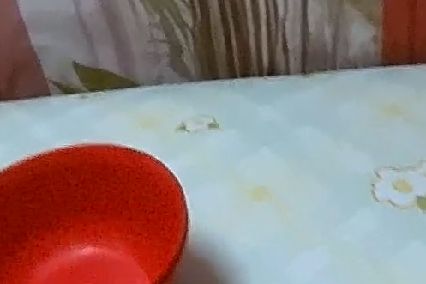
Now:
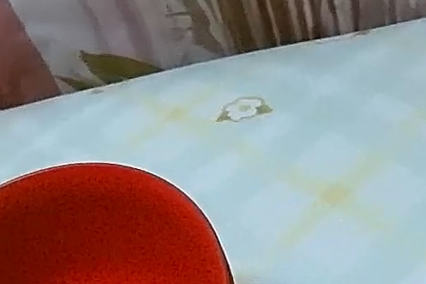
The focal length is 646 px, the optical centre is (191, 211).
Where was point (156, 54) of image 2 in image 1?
[136, 72]
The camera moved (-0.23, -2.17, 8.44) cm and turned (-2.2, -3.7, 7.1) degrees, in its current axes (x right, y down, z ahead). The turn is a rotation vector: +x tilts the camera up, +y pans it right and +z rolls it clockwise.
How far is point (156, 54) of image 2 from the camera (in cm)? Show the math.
Match in image 1: (136, 72)
Lens distortion: small
Without the rotation = (136, 72) rotated by (2.2, 3.7, -7.1) degrees = (159, 52)
Parallax in x = 159 − 156 = 3 px, too small to triangulate
Depth by eye ≈ 43.8 cm
